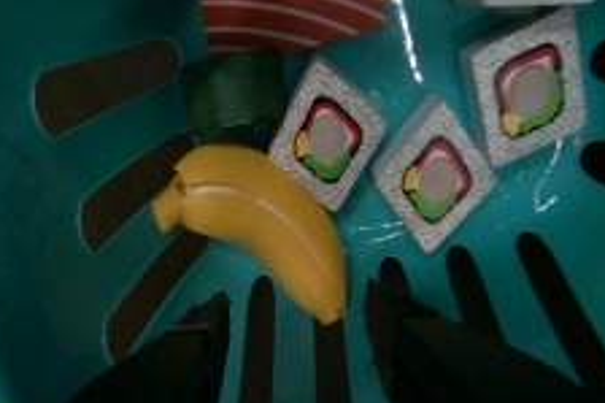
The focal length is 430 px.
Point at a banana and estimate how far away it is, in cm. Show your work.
Pixel: (257, 223)
Edges: (177, 171), (343, 267)
Apparent size = √((343 − 177)² + (267 − 171)²) = 192 px
True size ≈ 8.2 cm
Depth = focal length × true size ÷ apparent size = 430 × 8.2 ÷ 192 = 18.4 cm
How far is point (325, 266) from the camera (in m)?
0.192
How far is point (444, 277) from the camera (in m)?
0.207
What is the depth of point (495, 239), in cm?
20.5
